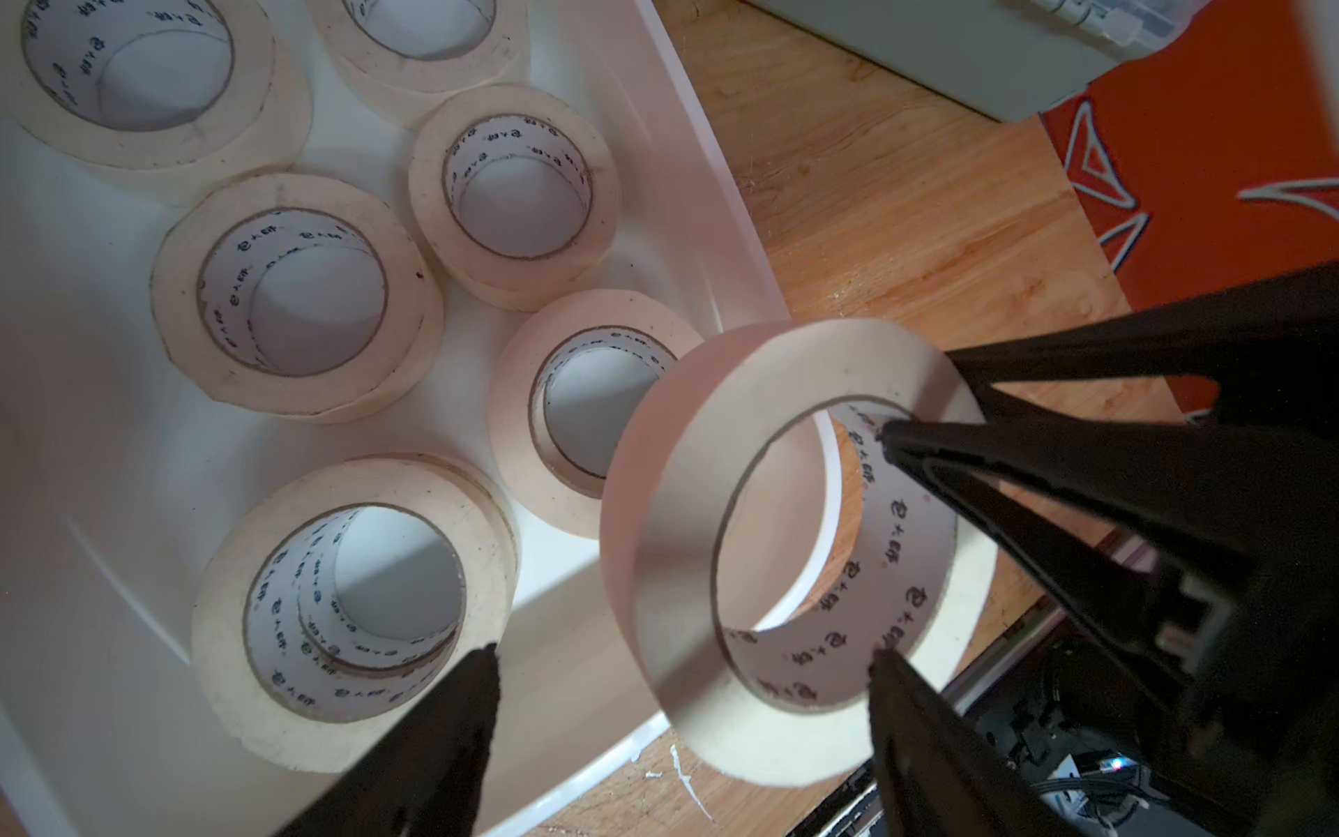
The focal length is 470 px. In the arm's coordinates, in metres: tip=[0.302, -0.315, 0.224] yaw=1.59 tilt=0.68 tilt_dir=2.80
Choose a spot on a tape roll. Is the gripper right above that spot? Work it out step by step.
Tape roll: pixel (504, 132)
Going straight down, the gripper lands at: (659, 646)
Gap right in the picture: about -0.057 m
Gap up in the picture: about 0.224 m
Picture right, in the arm's axes = (cos(yaw), sin(yaw)) = (cos(1.59), sin(1.59)) = (-0.019, 1.000)
Picture up, in the arm's axes = (-sin(yaw), cos(yaw)) = (-1.000, -0.019)
Move = gap right * picture right + gap up * picture up = -0.057 * (-0.019, 1.000) + 0.224 * (-1.000, -0.019) = (-0.223, -0.061) m
New position = tip + move = (0.302, -0.315) + (-0.223, -0.061) = (0.079, -0.376) m
Distance to move = sqrt((-0.223)^2 + (-0.061)^2) = 0.231 m
Lined up (within 0.02 m)? 0.231 >= 0.02, so no
